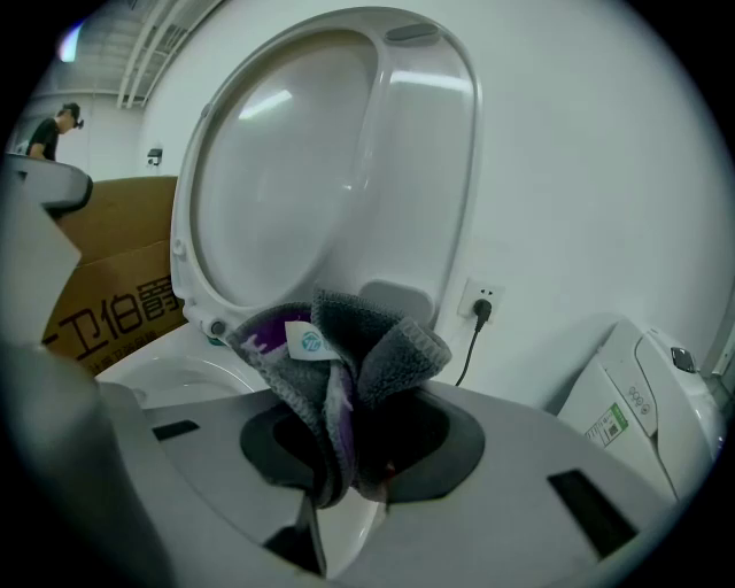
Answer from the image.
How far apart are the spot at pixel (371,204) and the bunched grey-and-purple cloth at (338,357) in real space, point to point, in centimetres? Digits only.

7.9

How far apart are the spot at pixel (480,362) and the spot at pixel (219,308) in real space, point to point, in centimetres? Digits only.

47.2

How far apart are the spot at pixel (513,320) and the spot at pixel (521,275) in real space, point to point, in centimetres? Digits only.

9.2

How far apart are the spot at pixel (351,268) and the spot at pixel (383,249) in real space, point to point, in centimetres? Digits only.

2.0

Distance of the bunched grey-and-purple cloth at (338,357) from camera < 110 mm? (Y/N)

Y

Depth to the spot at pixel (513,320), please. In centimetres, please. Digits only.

27.9

